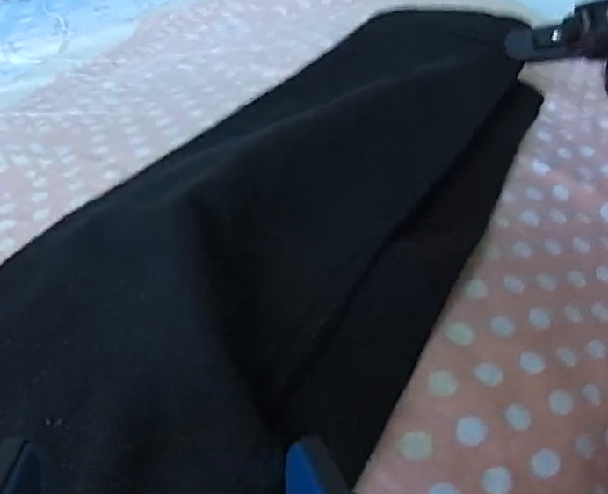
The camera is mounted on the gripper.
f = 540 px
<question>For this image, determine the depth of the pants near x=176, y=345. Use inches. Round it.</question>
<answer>7 in</answer>
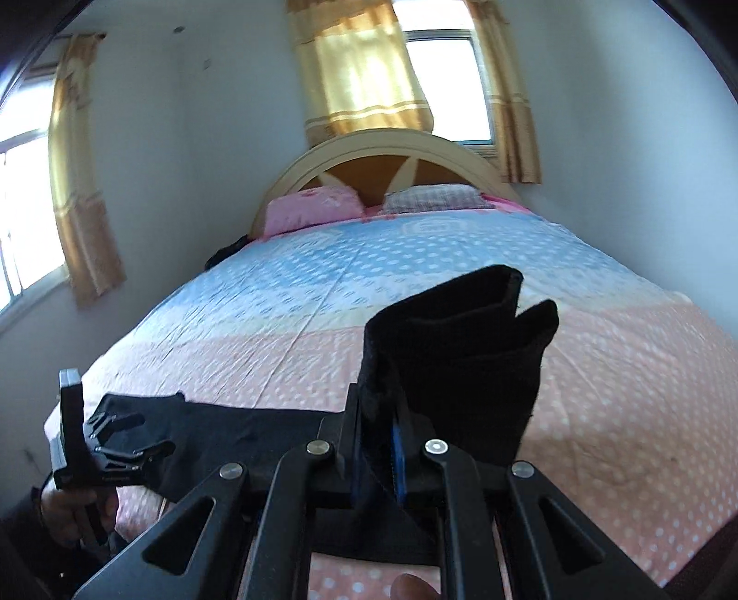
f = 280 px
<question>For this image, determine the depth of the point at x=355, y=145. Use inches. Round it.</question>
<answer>64 in</answer>
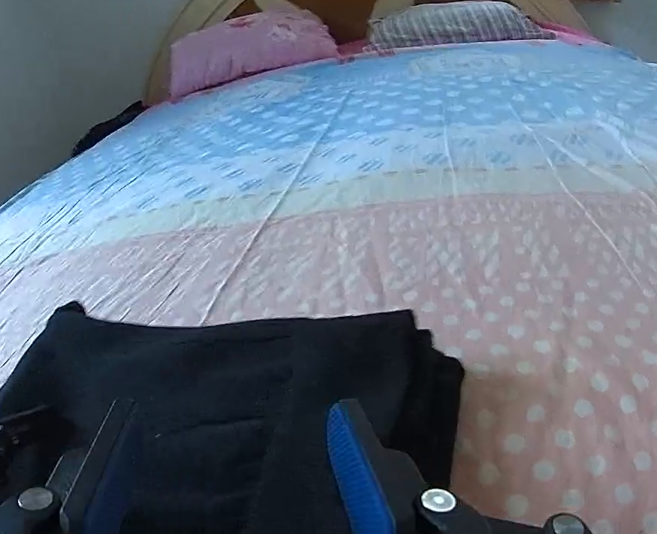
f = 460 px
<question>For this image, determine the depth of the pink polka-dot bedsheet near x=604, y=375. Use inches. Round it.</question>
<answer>8 in</answer>
